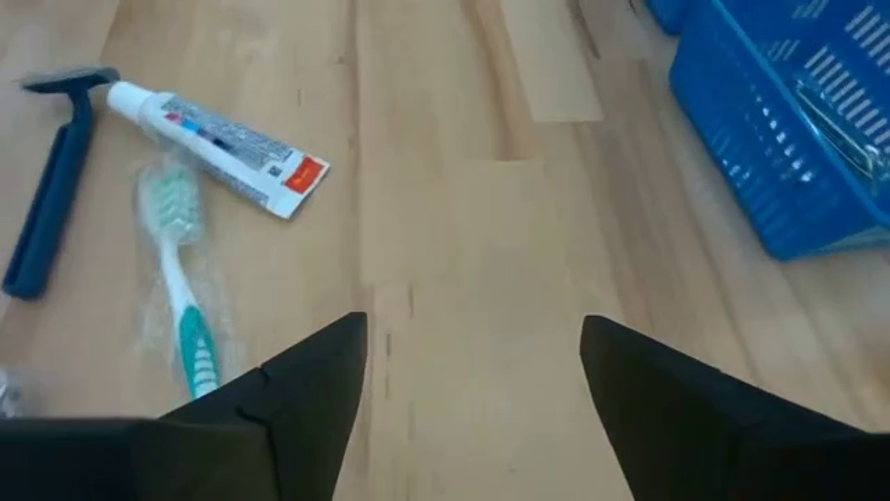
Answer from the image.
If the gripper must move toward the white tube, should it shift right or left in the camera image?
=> Left.
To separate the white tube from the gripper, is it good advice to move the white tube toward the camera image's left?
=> Yes.
